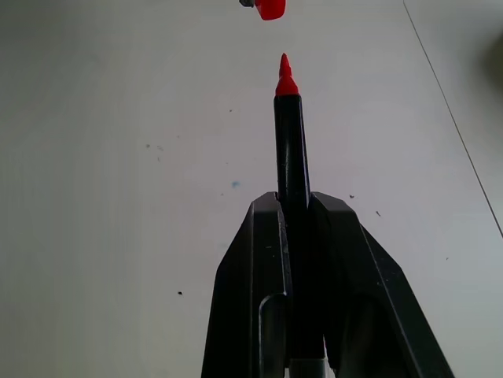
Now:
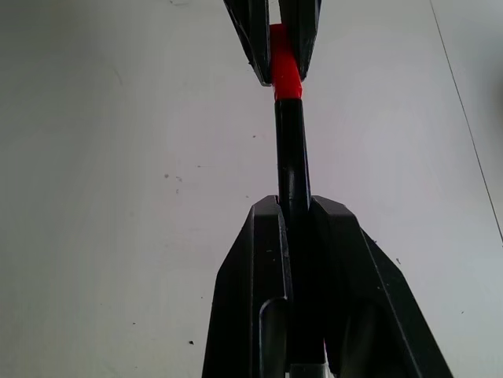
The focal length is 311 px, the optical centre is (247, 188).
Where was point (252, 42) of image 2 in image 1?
moved
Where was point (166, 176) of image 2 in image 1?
[146, 149]
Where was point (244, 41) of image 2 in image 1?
moved
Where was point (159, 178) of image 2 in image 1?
[140, 152]
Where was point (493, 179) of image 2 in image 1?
[473, 140]
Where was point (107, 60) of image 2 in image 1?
[86, 52]
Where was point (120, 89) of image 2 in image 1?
[99, 76]
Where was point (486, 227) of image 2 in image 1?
[471, 184]
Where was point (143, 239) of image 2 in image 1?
[126, 206]
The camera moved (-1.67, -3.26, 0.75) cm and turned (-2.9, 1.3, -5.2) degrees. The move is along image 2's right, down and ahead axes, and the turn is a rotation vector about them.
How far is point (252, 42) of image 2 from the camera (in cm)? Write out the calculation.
Same point in image 1: it moved, so can't triangulate
Depth by eye: about 10.3 cm
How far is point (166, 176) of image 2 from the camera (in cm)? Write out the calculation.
Same point in image 1: (146, 149)
Lens distortion: small
With the camera's turn undone = (146, 149) rotated by (2.9, -1.3, 5.2) degrees = (142, 123)
Parallax in y = 123 - 176 = -53 px
Pixels from centre = 123 - 188 = -65 px
Depth = (focal length * move down - pixels from centre * move ahead) / parallax = (311 * (-3.26) - (-65) * 0.75) / (-53) = (-1013.86 - (-48.75)) / (-53) = -965.11 / (-53) = 18.2 cm
